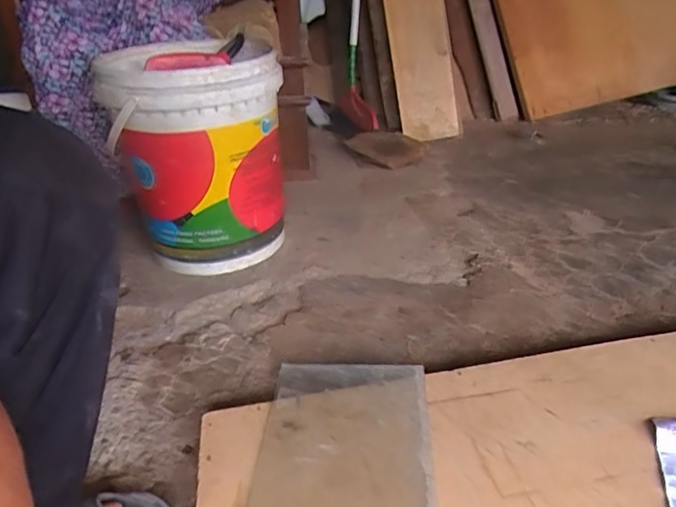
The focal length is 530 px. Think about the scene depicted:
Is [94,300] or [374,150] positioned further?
[374,150]

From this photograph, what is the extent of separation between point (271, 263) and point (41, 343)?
67.5 cm

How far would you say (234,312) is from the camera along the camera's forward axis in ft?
2.948

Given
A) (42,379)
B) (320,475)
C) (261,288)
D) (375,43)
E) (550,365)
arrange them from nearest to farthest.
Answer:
(42,379)
(320,475)
(550,365)
(261,288)
(375,43)

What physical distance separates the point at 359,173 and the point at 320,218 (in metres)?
0.281

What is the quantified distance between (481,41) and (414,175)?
20.53 inches

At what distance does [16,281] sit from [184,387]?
46.5 cm

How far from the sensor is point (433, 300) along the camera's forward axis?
0.864 m

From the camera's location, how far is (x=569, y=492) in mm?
517

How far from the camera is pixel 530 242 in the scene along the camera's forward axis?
1033 mm

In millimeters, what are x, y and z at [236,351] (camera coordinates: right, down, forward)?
(-154, 148, 798)

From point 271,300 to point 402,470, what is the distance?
1.418 feet

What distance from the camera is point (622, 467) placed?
0.534 metres

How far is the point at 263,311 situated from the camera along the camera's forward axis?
88.4 cm

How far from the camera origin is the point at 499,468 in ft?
1.787

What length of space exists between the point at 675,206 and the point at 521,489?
85.6cm

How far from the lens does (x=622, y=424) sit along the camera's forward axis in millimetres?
580

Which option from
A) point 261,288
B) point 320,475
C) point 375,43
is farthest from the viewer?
point 375,43

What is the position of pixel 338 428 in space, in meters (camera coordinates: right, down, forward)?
(0.000, 0.198, 0.595)

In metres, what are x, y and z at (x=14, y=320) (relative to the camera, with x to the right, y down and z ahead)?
(-0.189, 0.039, 0.311)

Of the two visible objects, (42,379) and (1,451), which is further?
(42,379)

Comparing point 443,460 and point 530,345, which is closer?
point 443,460

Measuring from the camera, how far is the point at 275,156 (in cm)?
94.9
